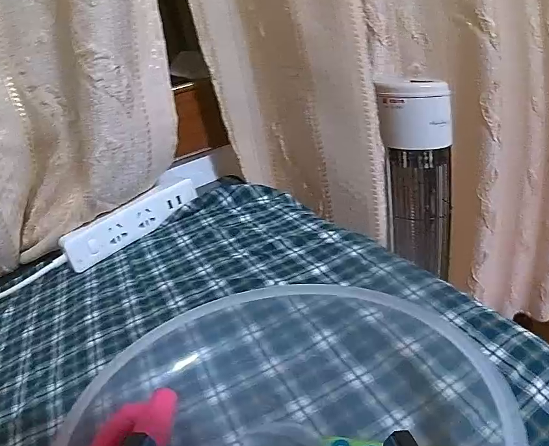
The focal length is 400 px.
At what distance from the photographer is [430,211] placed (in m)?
0.62

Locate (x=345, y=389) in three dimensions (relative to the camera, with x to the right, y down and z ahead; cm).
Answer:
(3.9, 9.0, 20.4)

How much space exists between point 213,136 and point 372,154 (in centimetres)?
23.9

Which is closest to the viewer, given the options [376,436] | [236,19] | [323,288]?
[376,436]

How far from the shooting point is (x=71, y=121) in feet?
1.59

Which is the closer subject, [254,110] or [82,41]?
[82,41]

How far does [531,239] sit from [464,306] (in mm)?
956

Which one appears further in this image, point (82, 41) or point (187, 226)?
point (187, 226)

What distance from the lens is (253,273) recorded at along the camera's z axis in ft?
1.10

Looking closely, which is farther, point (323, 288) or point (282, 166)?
point (282, 166)

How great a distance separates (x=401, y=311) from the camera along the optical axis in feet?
0.69

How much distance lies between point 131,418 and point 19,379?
6.31 inches

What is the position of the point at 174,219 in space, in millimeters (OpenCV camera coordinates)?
(-125, -8, 497)

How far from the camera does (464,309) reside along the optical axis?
0.24 meters

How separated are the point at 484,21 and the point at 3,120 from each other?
0.76 m

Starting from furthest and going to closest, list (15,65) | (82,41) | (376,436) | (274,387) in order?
(15,65), (82,41), (274,387), (376,436)

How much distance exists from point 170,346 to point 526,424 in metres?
0.21

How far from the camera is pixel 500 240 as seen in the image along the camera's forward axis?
2.847 ft

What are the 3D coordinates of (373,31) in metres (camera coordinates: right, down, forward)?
(0.147, -0.308, 0.564)

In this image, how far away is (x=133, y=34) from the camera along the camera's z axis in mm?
400

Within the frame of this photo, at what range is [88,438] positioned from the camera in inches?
6.89

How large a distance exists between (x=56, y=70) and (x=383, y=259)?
0.47m

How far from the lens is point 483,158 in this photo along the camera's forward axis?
2.352 feet
